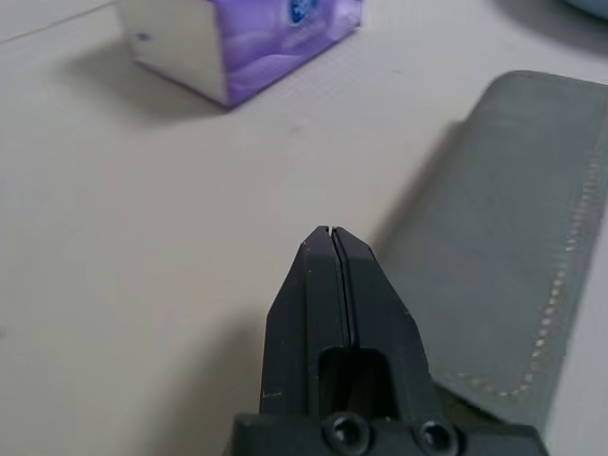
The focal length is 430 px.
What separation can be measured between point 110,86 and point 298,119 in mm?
118

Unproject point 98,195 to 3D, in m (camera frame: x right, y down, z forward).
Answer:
(-0.095, -0.015, 0.191)

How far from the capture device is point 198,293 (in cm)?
15.9

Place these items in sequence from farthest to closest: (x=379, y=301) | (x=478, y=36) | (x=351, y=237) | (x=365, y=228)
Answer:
(x=478, y=36)
(x=365, y=228)
(x=351, y=237)
(x=379, y=301)

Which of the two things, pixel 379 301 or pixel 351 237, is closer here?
pixel 379 301

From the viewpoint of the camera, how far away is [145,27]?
0.739 ft

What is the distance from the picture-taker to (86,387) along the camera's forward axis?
0.14 meters

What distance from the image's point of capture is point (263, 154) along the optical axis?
20.6 cm

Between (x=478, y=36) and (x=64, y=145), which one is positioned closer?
(x=64, y=145)

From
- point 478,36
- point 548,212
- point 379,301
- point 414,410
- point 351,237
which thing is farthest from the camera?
point 478,36

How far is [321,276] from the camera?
0.10 meters

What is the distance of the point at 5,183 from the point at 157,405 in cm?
14.0

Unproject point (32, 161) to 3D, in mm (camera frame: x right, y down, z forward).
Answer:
(-136, -33, 207)

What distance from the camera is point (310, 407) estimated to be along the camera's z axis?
0.229 ft

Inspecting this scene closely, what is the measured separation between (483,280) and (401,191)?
74mm

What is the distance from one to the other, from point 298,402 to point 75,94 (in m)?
0.24

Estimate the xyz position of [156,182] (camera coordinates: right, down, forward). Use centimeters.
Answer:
(-6.9, -2.1, 19.6)

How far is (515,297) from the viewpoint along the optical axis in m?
0.12

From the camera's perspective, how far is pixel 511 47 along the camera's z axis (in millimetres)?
266

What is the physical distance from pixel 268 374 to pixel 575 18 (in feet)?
1.10

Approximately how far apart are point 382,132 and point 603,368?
5.21 inches

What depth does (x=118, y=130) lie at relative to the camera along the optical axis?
220 millimetres

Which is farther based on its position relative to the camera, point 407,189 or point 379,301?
point 407,189
